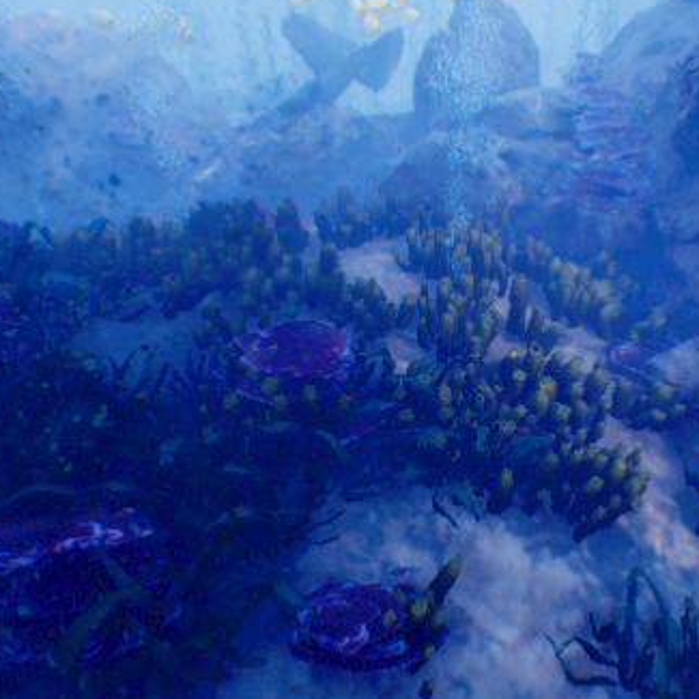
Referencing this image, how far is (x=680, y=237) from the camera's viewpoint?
9.04 metres

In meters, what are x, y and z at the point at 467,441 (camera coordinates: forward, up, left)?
(6.13, -0.85, -1.10)

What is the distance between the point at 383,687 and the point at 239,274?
5.17 meters

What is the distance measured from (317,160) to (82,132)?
6451 millimetres

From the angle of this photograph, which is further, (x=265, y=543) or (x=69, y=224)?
(x=69, y=224)

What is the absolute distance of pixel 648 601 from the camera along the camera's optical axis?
17.9 ft

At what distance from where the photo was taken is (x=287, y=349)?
607 centimetres

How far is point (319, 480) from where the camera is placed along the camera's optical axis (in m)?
5.93

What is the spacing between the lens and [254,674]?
15.4 ft

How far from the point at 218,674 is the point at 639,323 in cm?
623

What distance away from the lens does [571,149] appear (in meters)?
10.8

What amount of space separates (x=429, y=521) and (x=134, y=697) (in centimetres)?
253

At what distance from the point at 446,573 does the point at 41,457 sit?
9.91ft

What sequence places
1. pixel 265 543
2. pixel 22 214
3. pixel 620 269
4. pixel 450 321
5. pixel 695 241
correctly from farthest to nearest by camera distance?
pixel 22 214 > pixel 620 269 > pixel 695 241 > pixel 450 321 > pixel 265 543

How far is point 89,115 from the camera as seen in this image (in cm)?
1847

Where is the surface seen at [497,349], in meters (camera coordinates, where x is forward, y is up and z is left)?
(7.75, -0.01, -1.74)

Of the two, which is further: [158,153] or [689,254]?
[158,153]

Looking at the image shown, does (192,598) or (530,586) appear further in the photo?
(530,586)

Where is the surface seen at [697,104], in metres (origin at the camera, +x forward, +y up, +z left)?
(8.48, 3.16, -4.52)

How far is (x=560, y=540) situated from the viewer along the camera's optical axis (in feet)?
19.2

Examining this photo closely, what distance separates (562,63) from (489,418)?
142 feet

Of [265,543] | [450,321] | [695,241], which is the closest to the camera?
[265,543]

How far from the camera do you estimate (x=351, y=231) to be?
9.70 meters
